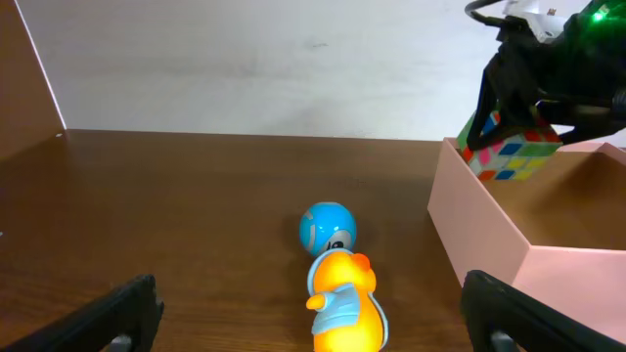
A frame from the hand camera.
(1) Distance of point (348, 38) from the lens (centimetres)?
Solution: Point (348, 38) has a depth from the camera of 54.4 centimetres.
(2) Distance of point (43, 241) from the lens (centimetres)?
Solution: Point (43, 241) has a depth from the camera of 36.5 centimetres.
(3) Distance of point (321, 152) from the lens (centimetres)?
Solution: Point (321, 152) has a depth from the camera of 57.4 centimetres.
